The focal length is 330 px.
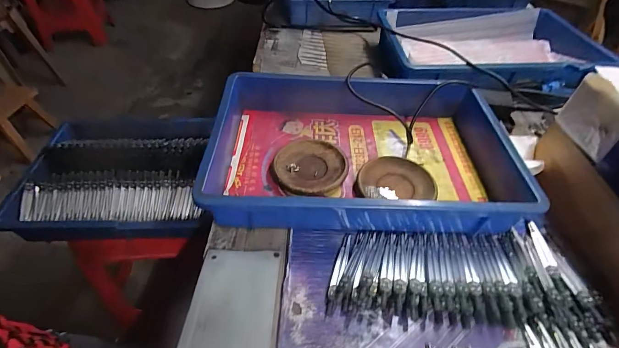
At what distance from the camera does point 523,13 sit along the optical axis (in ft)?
2.536

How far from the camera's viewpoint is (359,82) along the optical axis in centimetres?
57.4

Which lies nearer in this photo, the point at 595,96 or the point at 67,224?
the point at 595,96

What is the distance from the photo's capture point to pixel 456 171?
1.735ft

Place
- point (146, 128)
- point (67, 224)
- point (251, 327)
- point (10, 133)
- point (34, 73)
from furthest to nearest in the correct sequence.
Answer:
1. point (34, 73)
2. point (10, 133)
3. point (146, 128)
4. point (67, 224)
5. point (251, 327)

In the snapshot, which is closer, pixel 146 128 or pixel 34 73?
pixel 146 128

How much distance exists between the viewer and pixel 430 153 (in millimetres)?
551

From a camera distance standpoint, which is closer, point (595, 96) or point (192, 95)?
point (595, 96)

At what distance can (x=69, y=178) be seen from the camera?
59.1 centimetres

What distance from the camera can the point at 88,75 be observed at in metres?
1.758

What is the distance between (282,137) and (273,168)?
0.080 m

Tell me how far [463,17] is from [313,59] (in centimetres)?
38.0

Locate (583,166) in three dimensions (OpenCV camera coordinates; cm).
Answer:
(36.2, -1.0, 43.0)

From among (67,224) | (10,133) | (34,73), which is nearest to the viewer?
(67,224)

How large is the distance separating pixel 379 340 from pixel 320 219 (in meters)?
0.155

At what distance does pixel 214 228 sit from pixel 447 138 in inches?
16.68

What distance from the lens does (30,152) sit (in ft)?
4.161

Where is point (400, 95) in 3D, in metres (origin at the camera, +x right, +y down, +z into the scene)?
(0.163, -0.142, 0.589)

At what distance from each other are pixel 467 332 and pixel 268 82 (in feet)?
1.552

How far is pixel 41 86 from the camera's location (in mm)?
1572

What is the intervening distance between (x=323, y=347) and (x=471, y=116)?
465mm

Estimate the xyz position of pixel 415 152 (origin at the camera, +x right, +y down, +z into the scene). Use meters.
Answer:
(0.180, -0.037, 0.554)

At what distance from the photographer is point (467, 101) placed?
57.6 cm
